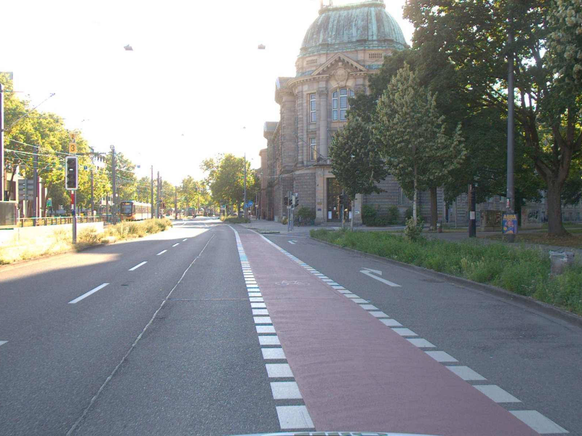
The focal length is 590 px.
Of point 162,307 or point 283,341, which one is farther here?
point 162,307

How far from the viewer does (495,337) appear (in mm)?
7537

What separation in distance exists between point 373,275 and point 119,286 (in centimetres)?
654

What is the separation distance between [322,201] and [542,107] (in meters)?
44.2

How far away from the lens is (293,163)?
79.4m

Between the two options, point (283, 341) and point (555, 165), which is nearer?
point (283, 341)

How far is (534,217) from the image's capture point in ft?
147

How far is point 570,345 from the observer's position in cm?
706

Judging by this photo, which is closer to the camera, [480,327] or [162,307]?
[480,327]

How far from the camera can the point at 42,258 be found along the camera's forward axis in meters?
17.9

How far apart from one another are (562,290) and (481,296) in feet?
6.08

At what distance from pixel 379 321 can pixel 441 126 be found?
21881 millimetres

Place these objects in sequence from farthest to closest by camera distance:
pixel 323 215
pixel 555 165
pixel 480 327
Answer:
pixel 323 215 → pixel 555 165 → pixel 480 327

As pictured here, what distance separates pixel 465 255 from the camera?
15670 millimetres

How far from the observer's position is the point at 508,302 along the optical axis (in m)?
10.7

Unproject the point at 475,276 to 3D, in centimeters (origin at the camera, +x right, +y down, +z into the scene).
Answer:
(430, 130, 1357)

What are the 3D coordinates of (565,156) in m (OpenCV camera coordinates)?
(13.41, -2.86, 28.22)

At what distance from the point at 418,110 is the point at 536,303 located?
1402cm

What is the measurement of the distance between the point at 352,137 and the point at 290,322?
3021 cm

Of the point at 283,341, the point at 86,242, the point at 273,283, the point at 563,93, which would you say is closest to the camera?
the point at 283,341

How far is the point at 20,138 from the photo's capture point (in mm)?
78108

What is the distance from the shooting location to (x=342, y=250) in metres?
26.5

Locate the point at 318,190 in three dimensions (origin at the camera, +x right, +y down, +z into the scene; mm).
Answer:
(3202, -3084, 69542)
